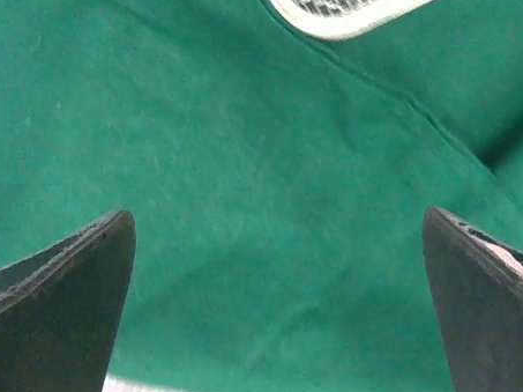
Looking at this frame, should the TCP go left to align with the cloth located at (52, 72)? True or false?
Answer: true
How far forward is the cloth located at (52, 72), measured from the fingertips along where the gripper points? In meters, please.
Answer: about 0.138 meters
